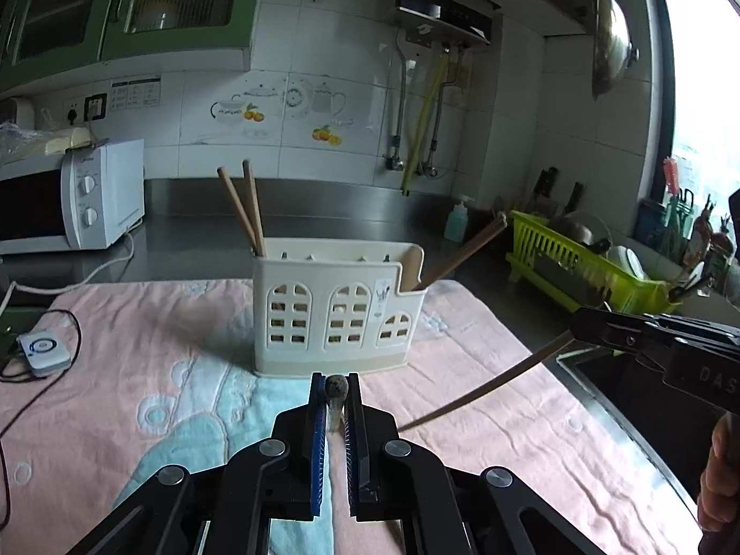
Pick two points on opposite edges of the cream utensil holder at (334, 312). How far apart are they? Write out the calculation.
True size ≈ 18.7 cm
Edge pixels: (253, 306), (420, 310)
Apparent size = sqrt((420 - 253)^2 + (310 - 306)^2) = 167 px
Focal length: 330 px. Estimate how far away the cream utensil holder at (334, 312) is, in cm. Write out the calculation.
Depth = focal length * true size / apparent size = 330 * 18.7 / 167 = 37.0 cm
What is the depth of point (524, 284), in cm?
78.8
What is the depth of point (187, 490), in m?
0.06
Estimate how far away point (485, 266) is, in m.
0.88
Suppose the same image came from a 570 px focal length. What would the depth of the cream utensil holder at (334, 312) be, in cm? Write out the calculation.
Depth = focal length * true size / apparent size = 570 * 18.7 / 167 = 63.8 cm
